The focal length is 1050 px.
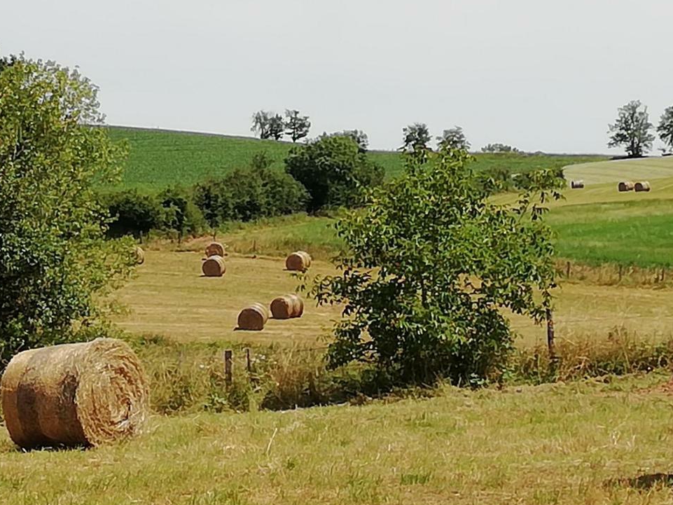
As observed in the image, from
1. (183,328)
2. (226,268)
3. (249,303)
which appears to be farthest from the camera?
(226,268)

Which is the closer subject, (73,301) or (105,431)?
(105,431)

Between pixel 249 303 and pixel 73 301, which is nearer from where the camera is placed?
pixel 73 301

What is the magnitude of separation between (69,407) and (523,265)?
953 centimetres

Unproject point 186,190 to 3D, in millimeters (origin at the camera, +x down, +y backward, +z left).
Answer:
(-4212, -70755, 10134)

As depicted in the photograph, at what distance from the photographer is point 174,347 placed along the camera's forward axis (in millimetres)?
27219

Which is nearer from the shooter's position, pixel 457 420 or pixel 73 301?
pixel 457 420

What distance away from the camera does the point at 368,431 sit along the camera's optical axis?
13.8 meters

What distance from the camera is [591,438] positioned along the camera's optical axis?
12.1 meters

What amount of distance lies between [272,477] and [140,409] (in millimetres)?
5560

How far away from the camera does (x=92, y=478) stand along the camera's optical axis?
10.5m

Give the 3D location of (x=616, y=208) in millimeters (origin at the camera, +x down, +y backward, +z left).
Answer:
(-2690, -63947, -17099)

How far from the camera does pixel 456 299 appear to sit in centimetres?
1970

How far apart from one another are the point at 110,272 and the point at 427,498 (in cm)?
1683

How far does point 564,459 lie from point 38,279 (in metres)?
14.2

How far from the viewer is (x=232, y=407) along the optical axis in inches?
738

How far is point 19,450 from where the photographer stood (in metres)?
13.9

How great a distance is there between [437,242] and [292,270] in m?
29.7

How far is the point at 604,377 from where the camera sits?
1888cm

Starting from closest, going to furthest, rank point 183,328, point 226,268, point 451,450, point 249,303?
point 451,450 < point 183,328 < point 249,303 < point 226,268

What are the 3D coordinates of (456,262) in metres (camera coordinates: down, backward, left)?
(0.18, -19.35, -2.22)

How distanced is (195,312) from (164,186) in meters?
44.8

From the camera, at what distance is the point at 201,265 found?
51224 millimetres
